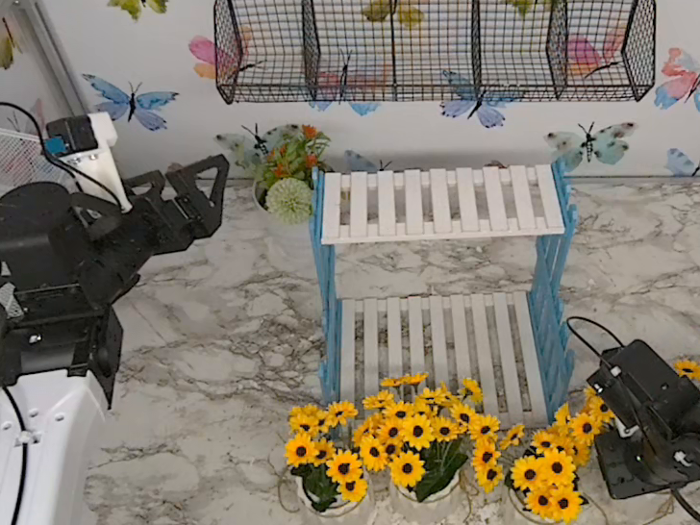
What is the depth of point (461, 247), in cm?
114.9
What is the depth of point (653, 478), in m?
0.681
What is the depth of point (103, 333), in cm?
56.5
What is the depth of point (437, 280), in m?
1.108
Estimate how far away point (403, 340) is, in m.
1.020
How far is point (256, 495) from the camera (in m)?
0.896
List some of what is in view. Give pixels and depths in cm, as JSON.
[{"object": "red green flower pot", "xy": [283, 191], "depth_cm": 99.3}, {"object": "blue white slatted shelf", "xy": [460, 277], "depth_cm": 111.4}]
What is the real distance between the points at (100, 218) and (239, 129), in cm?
57.6
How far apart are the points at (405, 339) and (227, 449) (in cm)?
27.6
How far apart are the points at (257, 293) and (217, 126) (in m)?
0.300
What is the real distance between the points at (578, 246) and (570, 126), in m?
0.206
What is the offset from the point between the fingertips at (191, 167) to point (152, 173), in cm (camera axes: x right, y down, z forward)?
-4.5, 0.4, 1.3
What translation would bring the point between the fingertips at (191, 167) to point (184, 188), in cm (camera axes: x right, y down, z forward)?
2.2, 2.9, -9.1
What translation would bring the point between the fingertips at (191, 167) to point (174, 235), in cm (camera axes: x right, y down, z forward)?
1.0, 7.0, -8.3
